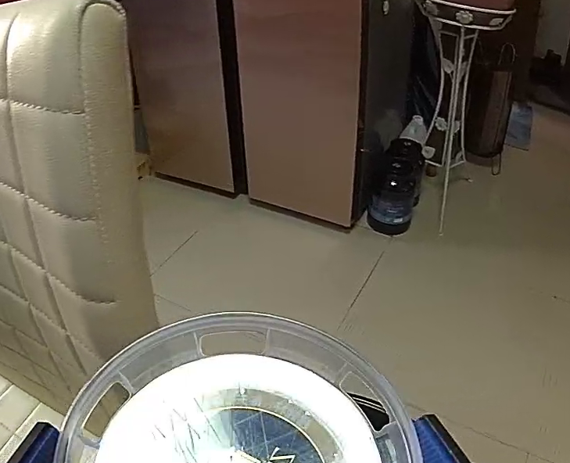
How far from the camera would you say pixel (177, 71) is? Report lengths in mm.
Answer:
1507
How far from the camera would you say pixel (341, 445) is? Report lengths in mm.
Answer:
108
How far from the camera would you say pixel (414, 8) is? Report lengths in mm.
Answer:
1548
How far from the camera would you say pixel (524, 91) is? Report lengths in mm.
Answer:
2557
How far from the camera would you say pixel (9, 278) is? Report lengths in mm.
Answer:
371
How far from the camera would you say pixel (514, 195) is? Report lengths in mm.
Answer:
1798
